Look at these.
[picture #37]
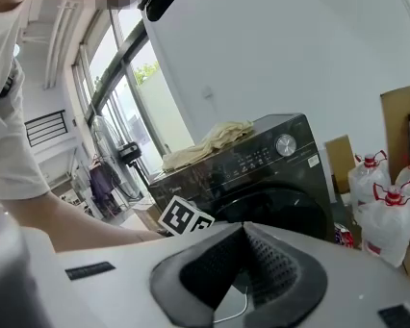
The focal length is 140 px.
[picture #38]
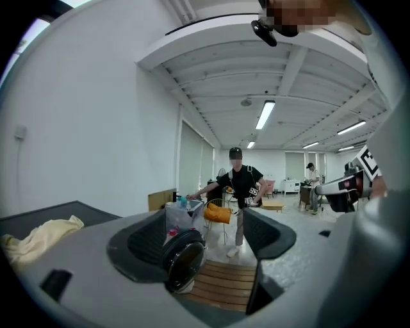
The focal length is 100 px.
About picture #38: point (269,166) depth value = 488.8 cm
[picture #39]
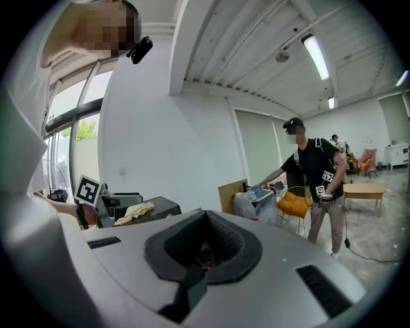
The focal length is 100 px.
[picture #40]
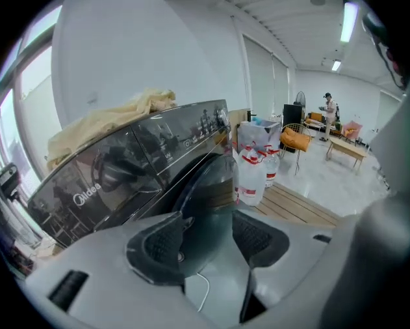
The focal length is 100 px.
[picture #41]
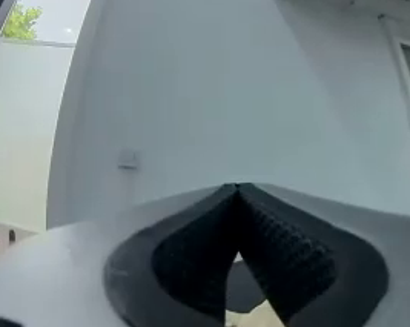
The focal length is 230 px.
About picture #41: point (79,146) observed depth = 111.5 cm
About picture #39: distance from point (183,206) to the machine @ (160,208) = 78.1 cm
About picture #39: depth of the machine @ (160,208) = 62.1 cm
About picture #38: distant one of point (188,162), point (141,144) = point (188,162)
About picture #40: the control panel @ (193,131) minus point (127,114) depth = 8.2 cm
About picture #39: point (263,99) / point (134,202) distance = 322.4 cm
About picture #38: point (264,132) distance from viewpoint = 335.2 cm
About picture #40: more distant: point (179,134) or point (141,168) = point (179,134)
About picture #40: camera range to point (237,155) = 106.0 cm
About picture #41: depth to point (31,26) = 134.7 cm
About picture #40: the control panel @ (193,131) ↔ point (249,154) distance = 108.6 cm
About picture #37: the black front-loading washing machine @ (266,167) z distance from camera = 41.6 cm
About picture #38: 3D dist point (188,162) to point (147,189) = 162.2 cm
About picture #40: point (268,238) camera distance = 5.5 cm
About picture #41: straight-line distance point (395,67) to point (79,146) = 227.5 cm
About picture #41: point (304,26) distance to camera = 128.9 cm
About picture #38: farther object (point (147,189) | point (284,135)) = point (284,135)
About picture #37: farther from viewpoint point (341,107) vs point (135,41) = point (135,41)
